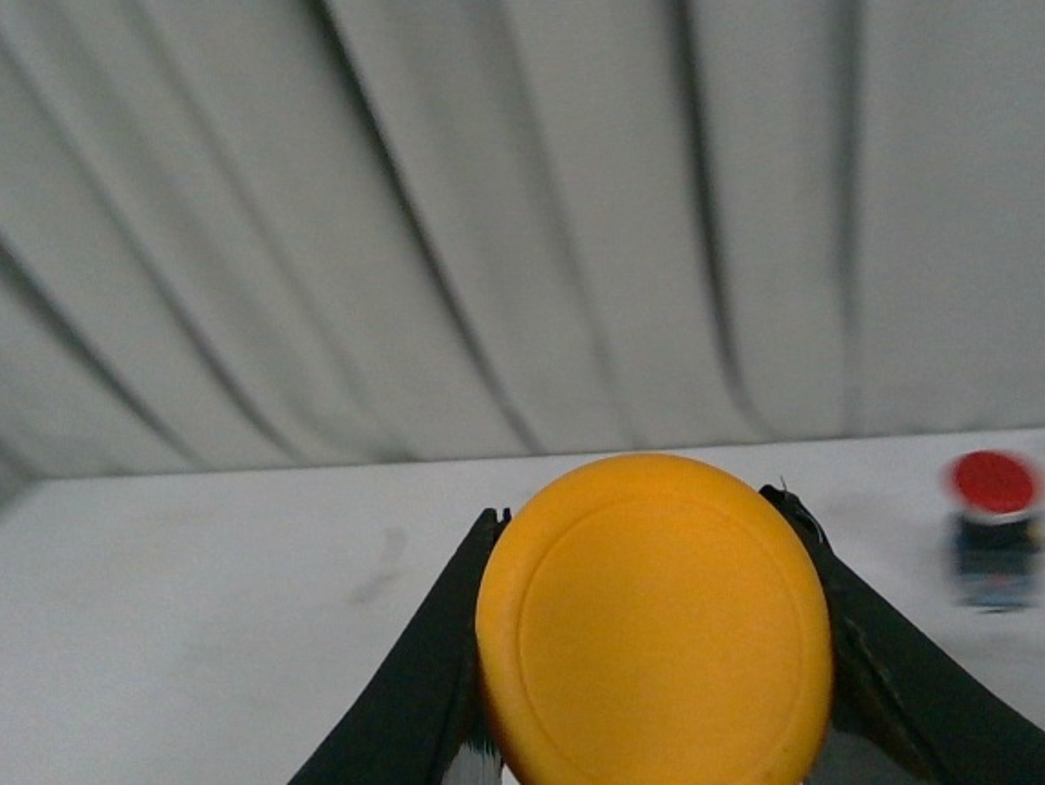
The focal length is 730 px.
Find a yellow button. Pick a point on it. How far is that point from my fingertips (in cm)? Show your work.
Where the fingertips would meet: at (598, 519), depth ≈ 10.0 cm
Yellow button: at (652, 616), depth ≈ 7.2 cm
Ahead = object depth - fingertip depth = 7.2 - 10.0 = -2.8 cm
Right of the fingertips ≈ 0.3 cm
Down from the fingertips ≈ 0.3 cm
Total distance = sqrt(ahead^2 + right^2 + down^2) = sqrt((-2.8)^2 + 0.3^2 + 0.3^2) = 2.8 cm
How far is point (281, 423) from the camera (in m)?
0.619
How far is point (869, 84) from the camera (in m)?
0.322
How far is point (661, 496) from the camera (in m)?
0.077
